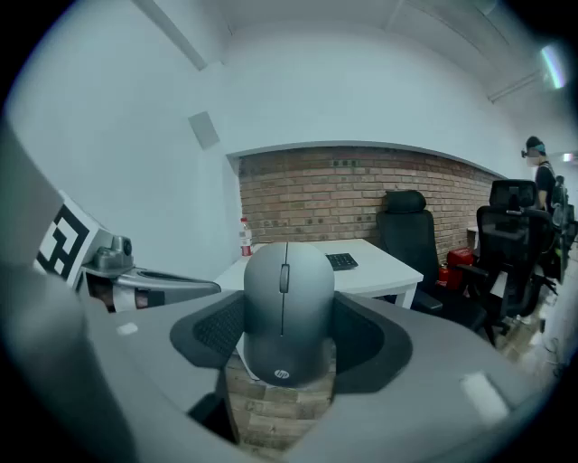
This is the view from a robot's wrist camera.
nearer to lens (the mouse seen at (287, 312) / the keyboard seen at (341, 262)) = the mouse
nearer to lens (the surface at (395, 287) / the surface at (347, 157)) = the surface at (395, 287)
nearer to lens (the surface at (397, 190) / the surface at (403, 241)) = the surface at (403, 241)
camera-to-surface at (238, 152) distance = 806 mm
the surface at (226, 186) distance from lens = 832 mm
